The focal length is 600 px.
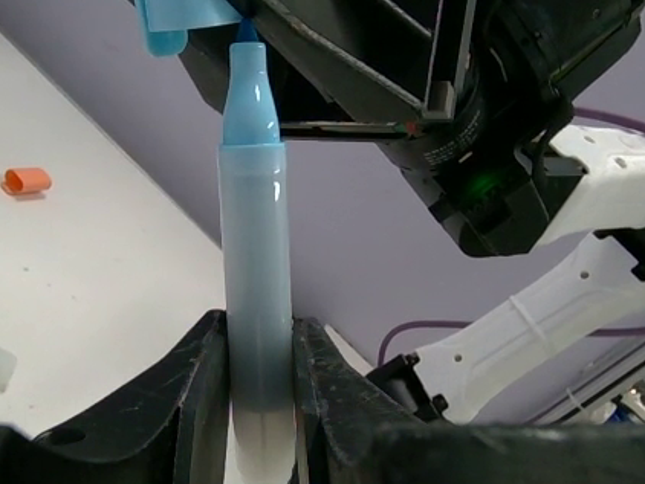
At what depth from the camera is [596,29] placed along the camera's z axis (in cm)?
24.8

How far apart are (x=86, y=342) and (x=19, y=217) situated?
5.25 inches

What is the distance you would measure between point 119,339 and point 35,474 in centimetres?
48.8

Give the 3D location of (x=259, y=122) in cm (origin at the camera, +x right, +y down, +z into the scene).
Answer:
(-1.3, -2.3, 11.8)

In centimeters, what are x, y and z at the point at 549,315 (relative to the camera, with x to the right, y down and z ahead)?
(17.9, 5.8, 48.3)

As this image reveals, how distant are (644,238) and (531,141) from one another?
0.231 metres

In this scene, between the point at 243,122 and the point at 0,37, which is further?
the point at 0,37

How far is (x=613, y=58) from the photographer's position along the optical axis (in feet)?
0.898

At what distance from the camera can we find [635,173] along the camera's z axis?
359 millimetres

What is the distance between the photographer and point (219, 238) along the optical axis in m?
0.826

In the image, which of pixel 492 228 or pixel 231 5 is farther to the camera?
pixel 492 228

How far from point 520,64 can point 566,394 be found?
26.80 inches

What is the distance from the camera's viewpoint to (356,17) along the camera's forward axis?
152 mm

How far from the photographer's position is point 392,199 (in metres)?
0.788

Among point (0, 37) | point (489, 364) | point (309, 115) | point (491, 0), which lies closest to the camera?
point (309, 115)

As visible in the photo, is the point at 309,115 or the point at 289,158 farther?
the point at 289,158

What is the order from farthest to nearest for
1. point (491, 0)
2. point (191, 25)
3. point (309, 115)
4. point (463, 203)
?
point (463, 203)
point (491, 0)
point (309, 115)
point (191, 25)

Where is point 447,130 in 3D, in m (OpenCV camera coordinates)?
(0.051, -0.046, 0.254)

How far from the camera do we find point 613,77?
70.3 cm

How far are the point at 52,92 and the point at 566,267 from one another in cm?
60.6

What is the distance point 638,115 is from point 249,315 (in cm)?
71.7

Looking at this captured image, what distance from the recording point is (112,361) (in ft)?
1.525

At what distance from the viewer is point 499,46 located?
25.1 cm
